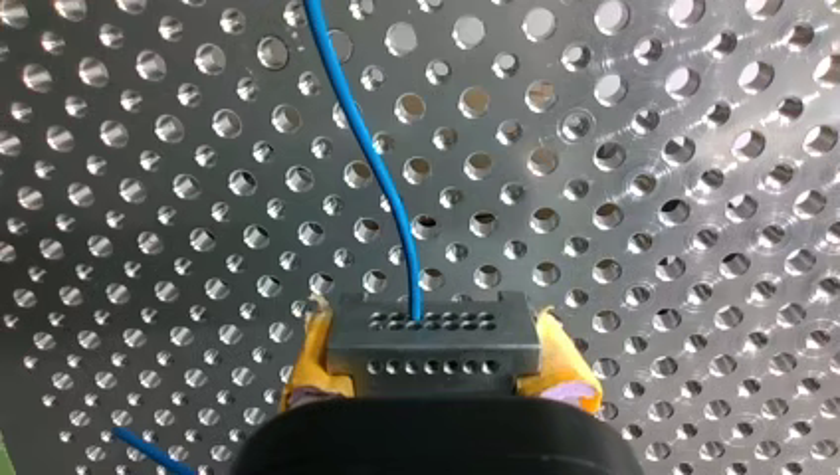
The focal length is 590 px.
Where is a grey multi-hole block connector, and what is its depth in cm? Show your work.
Pixel: (458, 353)
Opposite edges: (327, 347), (537, 344)
Apparent span = √((537 − 327)² + (347 − 344)²) = 210 px
Physical span ≈ 4.1 cm
Depth = focal length × physical span ÷ apparent span = 590 × 4.1 ÷ 210 = 11.5 cm
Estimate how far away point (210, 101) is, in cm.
19.1
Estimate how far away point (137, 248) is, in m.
0.22
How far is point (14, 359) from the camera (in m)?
0.25
